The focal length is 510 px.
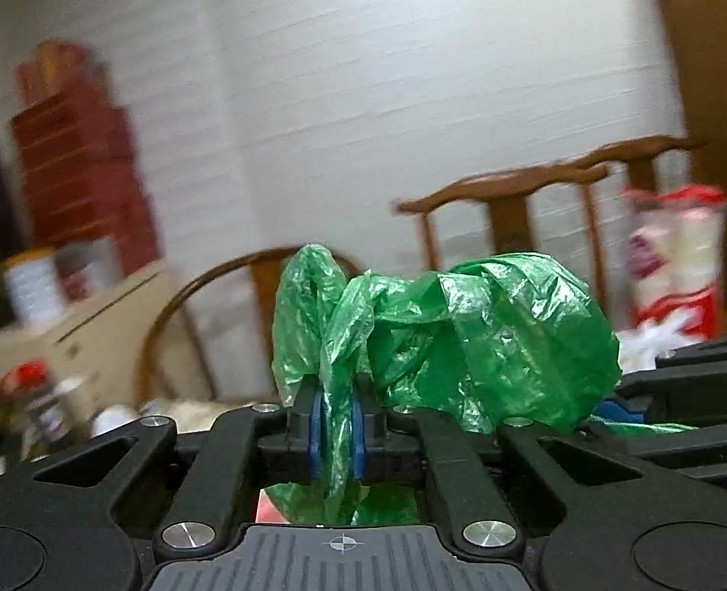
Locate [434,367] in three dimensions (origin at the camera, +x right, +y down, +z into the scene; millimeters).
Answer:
(18, 18, 127)

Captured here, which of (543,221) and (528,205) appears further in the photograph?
(543,221)

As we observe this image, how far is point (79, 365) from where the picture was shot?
1046 millimetres

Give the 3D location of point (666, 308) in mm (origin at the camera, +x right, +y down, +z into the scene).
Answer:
(427, 26, 631)

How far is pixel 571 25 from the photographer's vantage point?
51.43 inches

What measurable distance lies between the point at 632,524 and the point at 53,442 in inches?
33.10

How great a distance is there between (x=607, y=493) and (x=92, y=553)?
7.2 cm

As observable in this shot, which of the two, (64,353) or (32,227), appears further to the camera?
(32,227)

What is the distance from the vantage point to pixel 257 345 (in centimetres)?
163.1

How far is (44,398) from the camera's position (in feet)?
2.24

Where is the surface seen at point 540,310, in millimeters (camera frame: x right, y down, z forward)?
(41, 4, 114)

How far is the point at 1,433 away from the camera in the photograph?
0.84m

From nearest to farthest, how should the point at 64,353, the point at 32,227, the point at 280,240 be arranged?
1. the point at 64,353
2. the point at 32,227
3. the point at 280,240

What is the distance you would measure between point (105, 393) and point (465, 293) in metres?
1.21

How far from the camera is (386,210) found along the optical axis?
4.922 ft

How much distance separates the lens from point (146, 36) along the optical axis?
140.8 centimetres

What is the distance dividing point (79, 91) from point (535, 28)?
1.35 m

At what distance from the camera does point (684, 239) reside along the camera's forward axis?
576mm

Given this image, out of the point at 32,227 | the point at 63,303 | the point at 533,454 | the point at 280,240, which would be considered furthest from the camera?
the point at 280,240

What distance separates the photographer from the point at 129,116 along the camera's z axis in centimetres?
150.2

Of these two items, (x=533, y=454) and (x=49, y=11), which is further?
(x=49, y=11)

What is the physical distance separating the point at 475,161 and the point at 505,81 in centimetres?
25.5

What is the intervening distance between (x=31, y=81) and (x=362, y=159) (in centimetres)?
101.7
